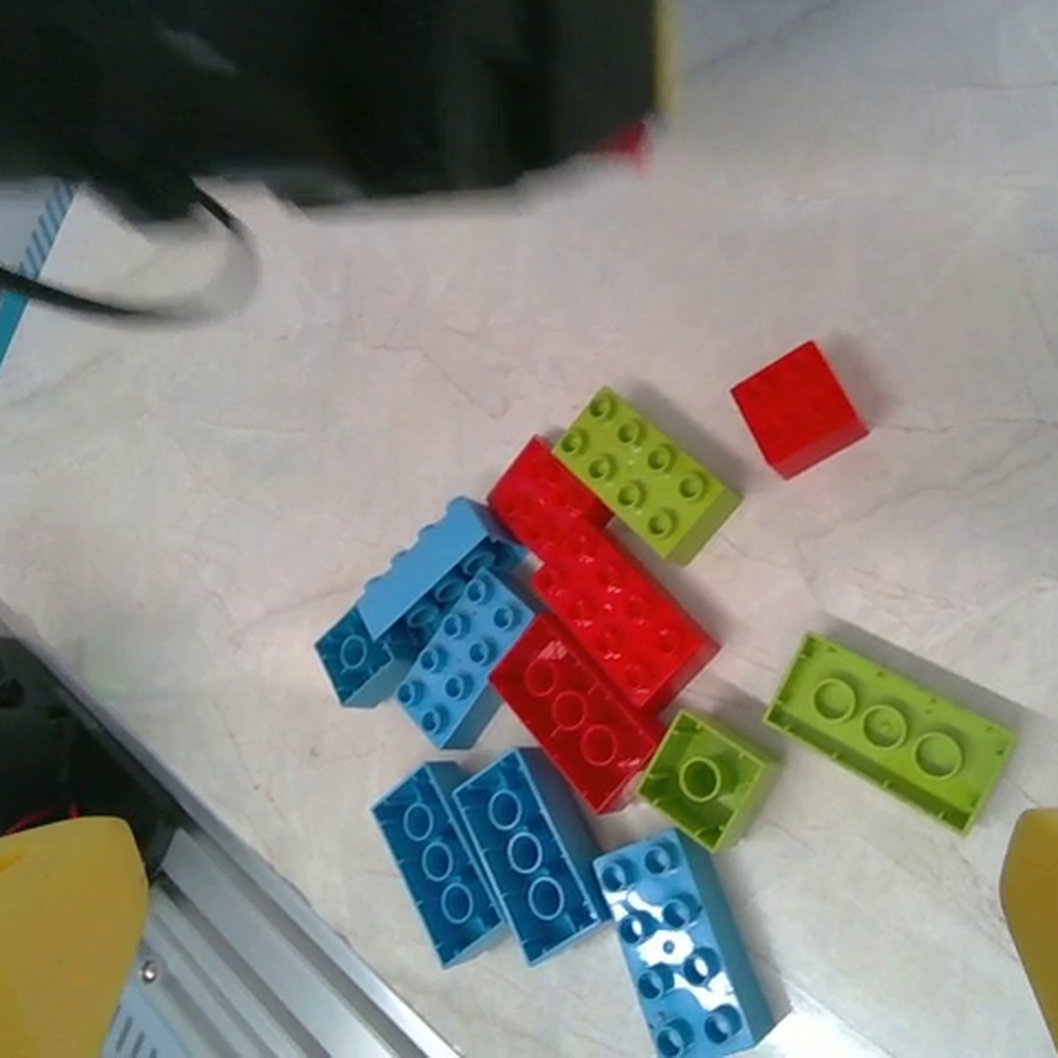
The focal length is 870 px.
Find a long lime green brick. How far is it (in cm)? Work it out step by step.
Position in the image: (627, 461)
Endpoints: (576, 422), (711, 535)
Apparent size = √((711 - 576)² + (535 - 422)²) = 176 px
True size ≈ 6.5 cm
Distance from the camera = focal length × true size / apparent size = 870 × 6.5 / 176 = 32.1 cm
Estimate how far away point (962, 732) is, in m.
0.243
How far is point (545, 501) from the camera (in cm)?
32.0
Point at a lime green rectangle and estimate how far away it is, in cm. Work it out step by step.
Position in the image: (710, 776)
Endpoints: (657, 754), (756, 811)
Apparent size = √((756 - 657)² + (811 - 754)²) = 114 px
True size ≈ 3.4 cm
Distance from the camera = focal length × true size / apparent size = 870 × 3.4 / 114 = 25.9 cm
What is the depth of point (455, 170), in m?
0.161
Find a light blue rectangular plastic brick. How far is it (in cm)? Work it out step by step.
Position in the image: (686, 953)
Endpoints: (629, 970), (736, 928)
Apparent size = √((736 - 629)² + (970 - 928)²) = 115 px
True size ≈ 3.5 cm
Distance from the camera = focal length × true size / apparent size = 870 × 3.5 / 115 = 26.5 cm
